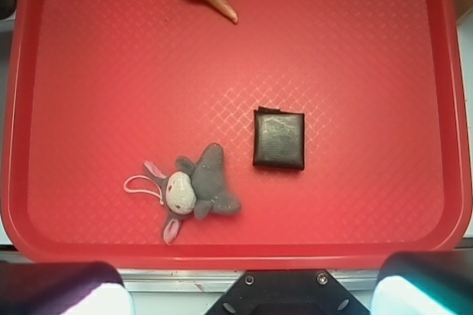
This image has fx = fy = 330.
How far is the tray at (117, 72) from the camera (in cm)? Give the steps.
True size: about 41.6 cm
Opposite edges: (7, 102), (463, 102)
Size in the image = 463 - 7 = 456 px
Depth = focal length * true size / size in the image = 330 * 41.6 / 456 = 30.1 cm
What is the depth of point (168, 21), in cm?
30.9
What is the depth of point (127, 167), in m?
0.297
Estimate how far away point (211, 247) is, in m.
0.285
